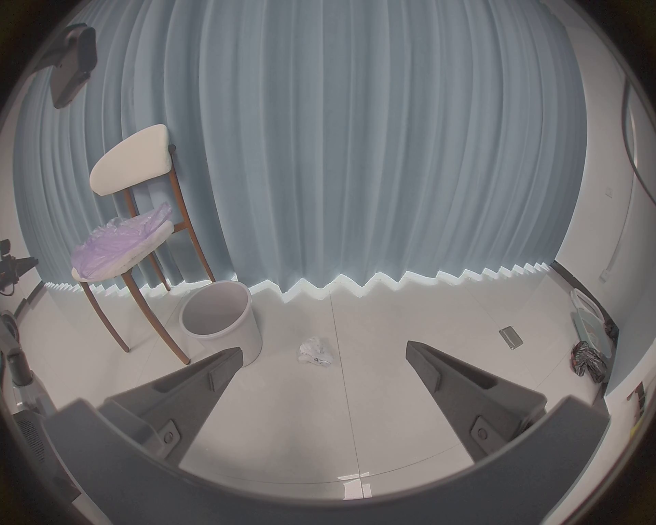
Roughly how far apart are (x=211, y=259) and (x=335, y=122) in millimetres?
746

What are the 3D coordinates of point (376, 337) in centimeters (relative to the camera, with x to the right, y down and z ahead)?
(18.4, 28.1, 62.8)

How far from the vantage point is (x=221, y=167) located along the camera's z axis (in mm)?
525

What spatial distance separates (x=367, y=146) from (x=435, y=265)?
67.3 centimetres

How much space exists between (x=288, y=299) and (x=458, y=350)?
74.4cm

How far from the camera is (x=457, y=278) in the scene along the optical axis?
34.93 inches

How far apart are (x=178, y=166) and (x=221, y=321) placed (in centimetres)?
60.8

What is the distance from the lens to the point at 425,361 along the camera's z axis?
0.074m

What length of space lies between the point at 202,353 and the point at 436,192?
1122 millimetres

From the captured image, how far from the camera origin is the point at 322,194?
0.586 m

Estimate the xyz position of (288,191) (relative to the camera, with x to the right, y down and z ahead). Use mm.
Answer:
(-148, -268, 628)

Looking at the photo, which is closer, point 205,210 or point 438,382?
point 438,382

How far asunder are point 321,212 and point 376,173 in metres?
0.239

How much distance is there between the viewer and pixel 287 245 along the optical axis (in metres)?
0.728

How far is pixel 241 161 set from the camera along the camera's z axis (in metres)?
0.561

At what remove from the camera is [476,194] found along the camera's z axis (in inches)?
24.58

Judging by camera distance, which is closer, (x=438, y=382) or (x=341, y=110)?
(x=438, y=382)

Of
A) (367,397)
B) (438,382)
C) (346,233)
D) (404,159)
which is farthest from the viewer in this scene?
(346,233)

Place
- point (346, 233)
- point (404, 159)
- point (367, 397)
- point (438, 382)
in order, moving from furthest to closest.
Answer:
point (346, 233) → point (404, 159) → point (367, 397) → point (438, 382)

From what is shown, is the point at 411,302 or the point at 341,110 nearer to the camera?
the point at 341,110

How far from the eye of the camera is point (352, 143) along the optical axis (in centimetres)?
54.6

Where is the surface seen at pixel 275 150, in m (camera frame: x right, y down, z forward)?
(-0.175, -0.374, 0.518)

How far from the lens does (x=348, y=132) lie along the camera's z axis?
52.4 centimetres
